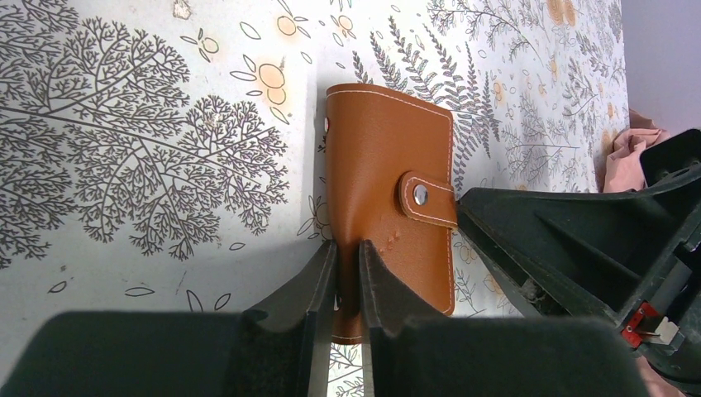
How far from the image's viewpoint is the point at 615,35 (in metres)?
0.473

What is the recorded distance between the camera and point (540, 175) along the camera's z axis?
295 mm

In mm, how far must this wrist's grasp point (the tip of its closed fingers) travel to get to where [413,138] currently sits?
59

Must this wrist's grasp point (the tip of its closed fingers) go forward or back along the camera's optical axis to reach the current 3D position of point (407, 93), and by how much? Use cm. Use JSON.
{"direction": "forward", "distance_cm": 4.4}

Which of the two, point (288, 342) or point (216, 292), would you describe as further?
point (216, 292)

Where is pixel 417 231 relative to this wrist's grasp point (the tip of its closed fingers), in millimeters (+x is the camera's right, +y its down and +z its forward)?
(33, -5, 16)

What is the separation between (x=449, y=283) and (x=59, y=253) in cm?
15.4

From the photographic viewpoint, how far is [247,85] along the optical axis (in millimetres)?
134

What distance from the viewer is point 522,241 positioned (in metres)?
0.165

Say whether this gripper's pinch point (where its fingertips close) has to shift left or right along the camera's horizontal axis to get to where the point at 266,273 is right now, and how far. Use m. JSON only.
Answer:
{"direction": "left", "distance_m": 0.030}

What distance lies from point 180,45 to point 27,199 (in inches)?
2.55

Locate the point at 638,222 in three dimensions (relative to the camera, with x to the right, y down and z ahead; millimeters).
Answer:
(139, 10, 171)

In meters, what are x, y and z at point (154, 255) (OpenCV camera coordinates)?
(-0.062, 0.017, 0.111)

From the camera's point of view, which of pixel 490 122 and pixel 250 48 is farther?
pixel 490 122

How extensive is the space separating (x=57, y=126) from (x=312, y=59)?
0.095 meters

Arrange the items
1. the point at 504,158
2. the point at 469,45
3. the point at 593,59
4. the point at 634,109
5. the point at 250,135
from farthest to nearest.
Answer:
the point at 634,109
the point at 593,59
the point at 504,158
the point at 469,45
the point at 250,135

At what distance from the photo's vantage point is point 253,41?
136 millimetres

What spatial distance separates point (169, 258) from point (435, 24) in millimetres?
193

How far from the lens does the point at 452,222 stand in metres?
0.176

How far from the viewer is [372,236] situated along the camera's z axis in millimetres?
149

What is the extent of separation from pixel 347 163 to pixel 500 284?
0.385ft

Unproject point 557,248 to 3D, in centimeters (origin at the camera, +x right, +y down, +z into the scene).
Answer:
(9.7, 2.2, 16.6)

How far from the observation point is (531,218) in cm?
16.9

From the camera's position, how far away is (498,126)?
0.834 ft

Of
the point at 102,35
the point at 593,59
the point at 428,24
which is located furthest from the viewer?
the point at 593,59

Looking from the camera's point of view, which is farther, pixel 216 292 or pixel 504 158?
pixel 504 158

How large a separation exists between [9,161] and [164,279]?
5.0 cm
